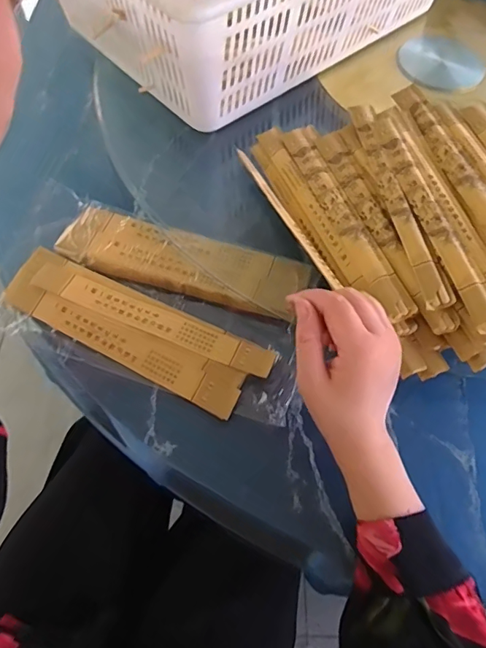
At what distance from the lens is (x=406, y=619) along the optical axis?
12.82 inches

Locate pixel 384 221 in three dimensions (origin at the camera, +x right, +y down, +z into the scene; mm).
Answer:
(138, -100, 462)

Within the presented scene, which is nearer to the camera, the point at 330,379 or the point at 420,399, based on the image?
the point at 330,379

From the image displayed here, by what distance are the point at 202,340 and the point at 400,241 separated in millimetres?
212

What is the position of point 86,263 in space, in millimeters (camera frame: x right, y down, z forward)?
(-166, -64, 504)

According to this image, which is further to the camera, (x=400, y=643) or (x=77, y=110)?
(x=77, y=110)

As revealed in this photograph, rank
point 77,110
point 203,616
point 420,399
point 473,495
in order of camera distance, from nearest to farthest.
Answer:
point 473,495
point 420,399
point 203,616
point 77,110

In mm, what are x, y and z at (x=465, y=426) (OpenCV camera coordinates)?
(209, 96, 445)

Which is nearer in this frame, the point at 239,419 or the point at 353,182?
the point at 239,419

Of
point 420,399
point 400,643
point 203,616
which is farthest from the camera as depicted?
point 203,616

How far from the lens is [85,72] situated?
636 millimetres

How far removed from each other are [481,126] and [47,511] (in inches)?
27.49

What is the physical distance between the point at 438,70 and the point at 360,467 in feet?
1.852

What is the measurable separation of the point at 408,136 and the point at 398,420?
291 mm

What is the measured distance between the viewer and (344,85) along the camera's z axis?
62.9cm

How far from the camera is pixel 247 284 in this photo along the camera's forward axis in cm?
48.6

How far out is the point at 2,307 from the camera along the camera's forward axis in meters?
0.483

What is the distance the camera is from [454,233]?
1.427 ft

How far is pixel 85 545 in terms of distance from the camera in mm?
601

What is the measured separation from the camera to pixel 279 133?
539mm

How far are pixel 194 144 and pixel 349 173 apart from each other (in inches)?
8.30

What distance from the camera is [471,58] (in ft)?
2.118

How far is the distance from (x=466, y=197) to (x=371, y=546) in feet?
1.066
